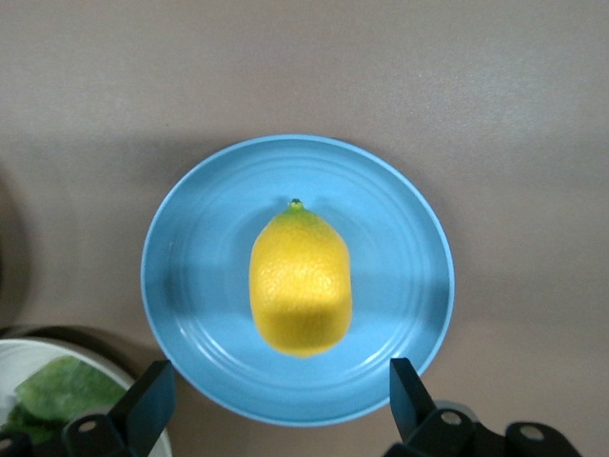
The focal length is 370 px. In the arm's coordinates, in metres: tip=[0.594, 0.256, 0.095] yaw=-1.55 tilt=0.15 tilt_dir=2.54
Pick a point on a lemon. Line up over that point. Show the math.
Lemon: at (300, 286)
Going straight down, the gripper lands at: (291, 327)
Gap right in the picture ~ 0.005 m
Gap up in the picture ~ 0.023 m
Picture right, in the arm's axes = (cos(yaw), sin(yaw)) = (cos(-1.55), sin(-1.55)) = (0.021, -1.000)
Picture up, in the arm's axes = (-sin(yaw), cos(yaw)) = (1.000, 0.021)
Move = gap right * picture right + gap up * picture up = 0.005 * (0.021, -1.000) + 0.023 * (1.000, 0.021) = (0.023, -0.005) m
Target = tip + move = (0.594, 0.256) + (0.023, -0.005) = (0.617, 0.251) m
Length of the move = sqrt(0.023**2 + (-0.005)**2) = 0.024 m
Lined up already (within 0.02 m)? 0.024 >= 0.02, so no
